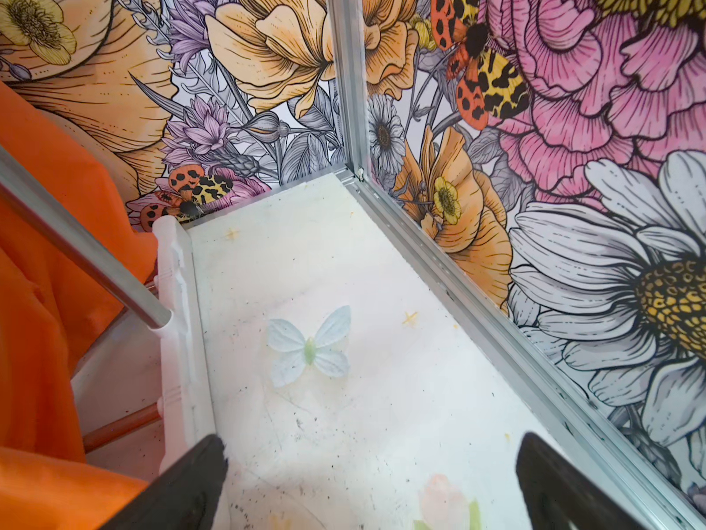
Is the camera more than 13 cm away from pixel (542, 63)? -> yes
Is the camera more than 10 cm away from pixel (65, 410)? -> yes
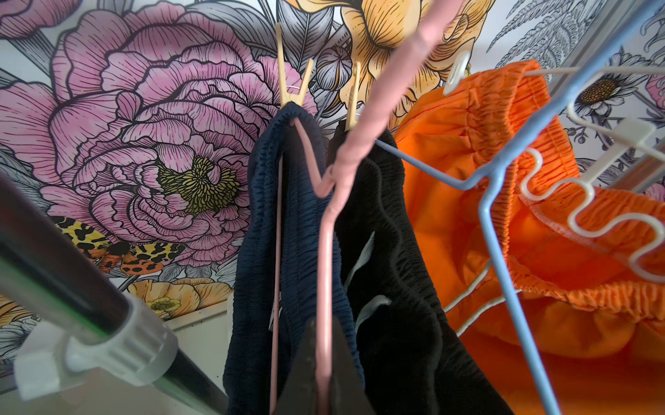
Is the camera more than 10 cm away from pixel (134, 39)? -> yes
Is the camera more than 4.2 cm away from pixel (321, 379)? -> yes
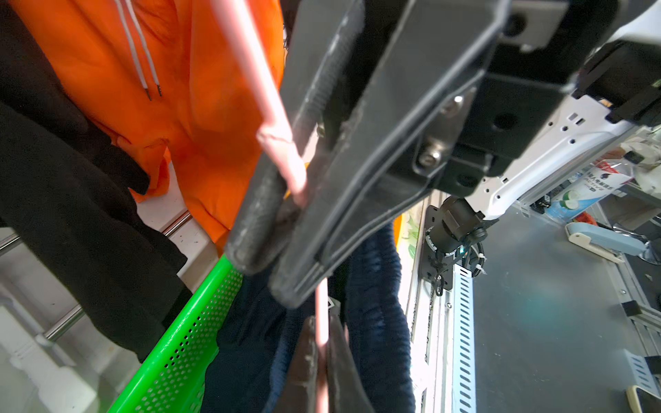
Is the camera more than 20 cm away from pixel (59, 302)? -> yes
Is the camera more than 30 cm away from pixel (170, 218)? -> yes
